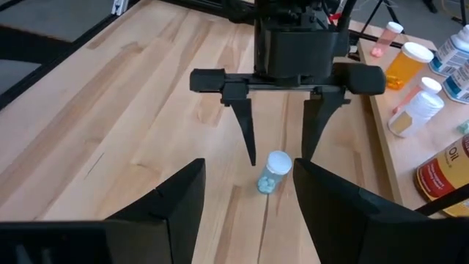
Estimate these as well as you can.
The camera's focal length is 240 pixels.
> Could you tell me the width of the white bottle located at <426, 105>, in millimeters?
33 mm
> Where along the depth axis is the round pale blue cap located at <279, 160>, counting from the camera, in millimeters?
Maybe 255 mm.
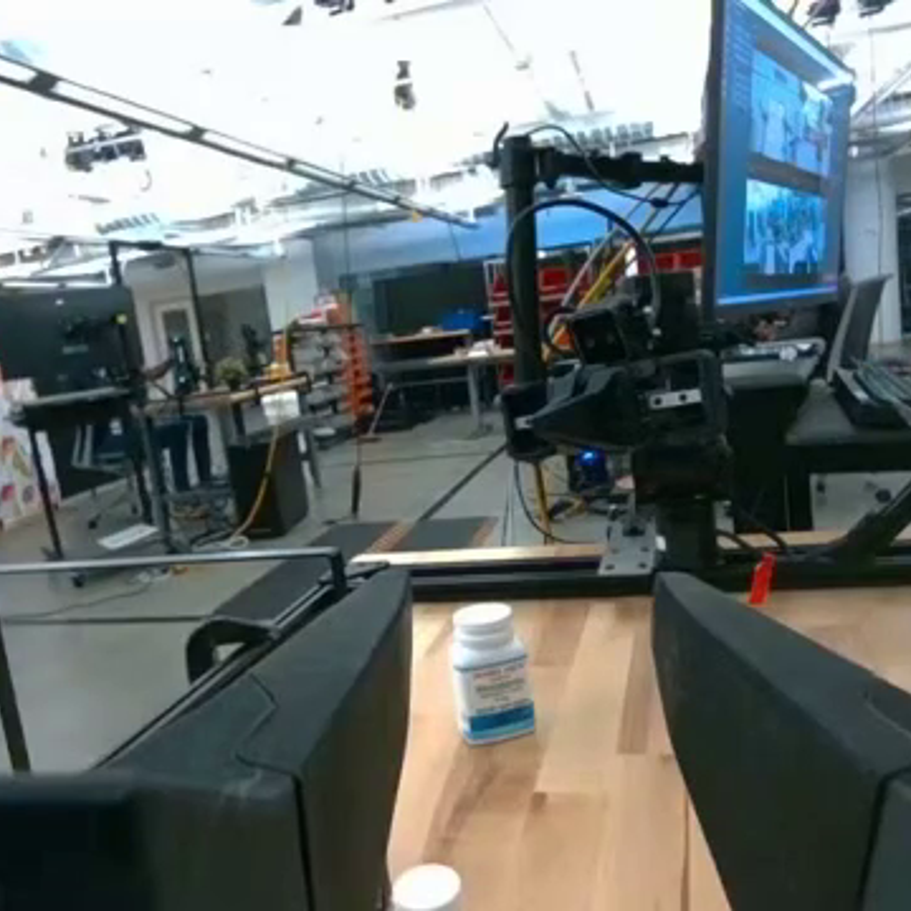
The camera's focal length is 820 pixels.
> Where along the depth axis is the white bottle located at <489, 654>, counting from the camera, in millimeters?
Maybe 503 mm.
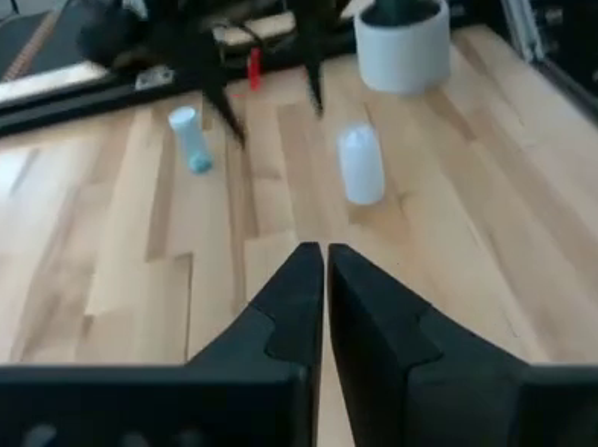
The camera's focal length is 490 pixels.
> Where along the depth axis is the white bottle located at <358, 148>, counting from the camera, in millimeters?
Maybe 378 mm.
